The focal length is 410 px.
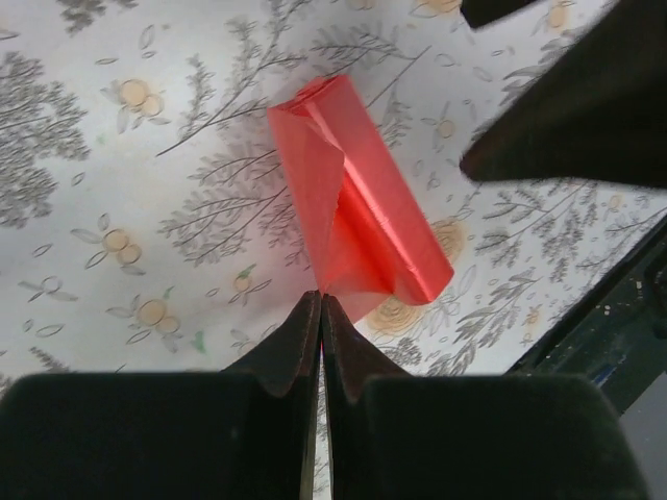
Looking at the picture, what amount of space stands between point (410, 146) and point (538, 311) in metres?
0.15

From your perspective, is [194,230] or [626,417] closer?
[194,230]

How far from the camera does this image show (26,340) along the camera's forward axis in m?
0.17

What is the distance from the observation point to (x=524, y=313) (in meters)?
0.27

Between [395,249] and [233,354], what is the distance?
3.80 inches

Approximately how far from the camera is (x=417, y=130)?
21.0 cm

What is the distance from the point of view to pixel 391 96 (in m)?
0.20

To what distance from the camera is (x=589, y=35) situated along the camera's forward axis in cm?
7.2

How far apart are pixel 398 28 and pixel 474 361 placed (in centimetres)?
20.4

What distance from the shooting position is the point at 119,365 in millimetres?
188

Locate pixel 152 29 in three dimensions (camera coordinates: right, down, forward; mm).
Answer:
(-68, -88, 158)

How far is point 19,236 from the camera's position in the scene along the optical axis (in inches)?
6.35

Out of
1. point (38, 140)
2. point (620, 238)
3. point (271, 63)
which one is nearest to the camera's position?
point (38, 140)

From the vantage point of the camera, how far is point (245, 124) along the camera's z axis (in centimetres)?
18.0

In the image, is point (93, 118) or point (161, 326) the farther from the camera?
point (161, 326)

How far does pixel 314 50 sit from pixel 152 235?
109 millimetres

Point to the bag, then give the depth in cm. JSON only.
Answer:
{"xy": [354, 221], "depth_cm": 19.4}

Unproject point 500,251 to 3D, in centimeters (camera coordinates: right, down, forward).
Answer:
(10.8, -0.1, 25.1)
